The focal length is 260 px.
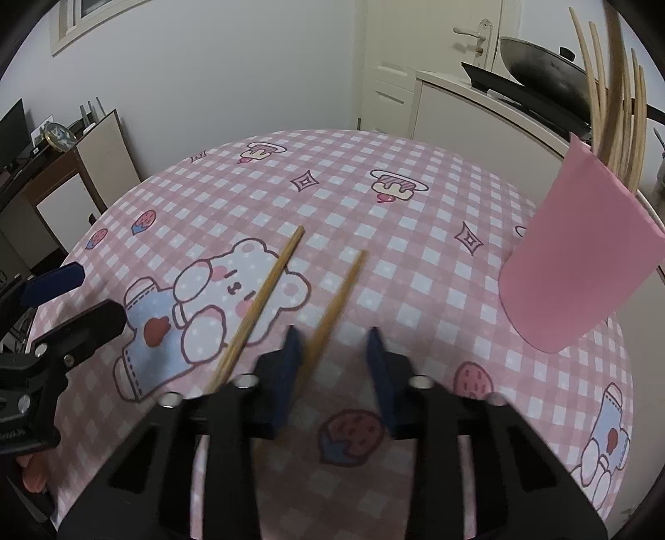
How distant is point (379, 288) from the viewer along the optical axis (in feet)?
0.478

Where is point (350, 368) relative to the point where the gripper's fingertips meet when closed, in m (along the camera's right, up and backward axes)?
(0.008, -0.010, 0.012)

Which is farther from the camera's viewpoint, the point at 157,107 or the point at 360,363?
the point at 157,107

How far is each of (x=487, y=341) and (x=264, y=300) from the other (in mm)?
130

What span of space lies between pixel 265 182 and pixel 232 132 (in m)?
1.351

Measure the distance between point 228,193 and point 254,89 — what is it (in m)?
1.325

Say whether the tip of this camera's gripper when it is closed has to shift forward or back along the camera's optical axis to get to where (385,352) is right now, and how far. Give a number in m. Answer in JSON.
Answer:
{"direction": "back", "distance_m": 0.035}

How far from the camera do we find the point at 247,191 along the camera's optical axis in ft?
0.669

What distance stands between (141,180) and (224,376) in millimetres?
1590

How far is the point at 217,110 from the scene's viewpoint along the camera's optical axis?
3.601 feet

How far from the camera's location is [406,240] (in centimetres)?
17.0

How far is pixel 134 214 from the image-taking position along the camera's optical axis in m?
0.191

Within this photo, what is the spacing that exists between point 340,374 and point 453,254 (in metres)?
0.110

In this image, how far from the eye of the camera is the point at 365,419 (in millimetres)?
102

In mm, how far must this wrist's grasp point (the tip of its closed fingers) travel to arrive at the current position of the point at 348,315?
17

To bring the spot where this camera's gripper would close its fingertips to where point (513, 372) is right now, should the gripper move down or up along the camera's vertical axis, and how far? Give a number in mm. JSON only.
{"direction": "down", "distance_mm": 21}

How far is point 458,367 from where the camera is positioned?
0.379ft

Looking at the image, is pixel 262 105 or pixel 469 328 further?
pixel 262 105

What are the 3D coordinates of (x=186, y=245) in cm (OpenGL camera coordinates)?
(-10.5, 1.8, -16.6)

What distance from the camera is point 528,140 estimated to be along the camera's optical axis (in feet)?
0.853

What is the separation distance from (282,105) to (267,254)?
1457 millimetres

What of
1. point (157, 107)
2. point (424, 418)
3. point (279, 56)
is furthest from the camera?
point (279, 56)

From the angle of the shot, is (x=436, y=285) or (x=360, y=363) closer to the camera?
(x=360, y=363)

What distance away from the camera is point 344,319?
0.134m

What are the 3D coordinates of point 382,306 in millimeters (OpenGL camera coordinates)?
(28, -20, -138)

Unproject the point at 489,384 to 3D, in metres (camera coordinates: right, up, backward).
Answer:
(0.084, -0.060, -0.108)

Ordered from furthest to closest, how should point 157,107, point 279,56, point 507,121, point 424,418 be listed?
point 279,56 > point 157,107 > point 507,121 > point 424,418
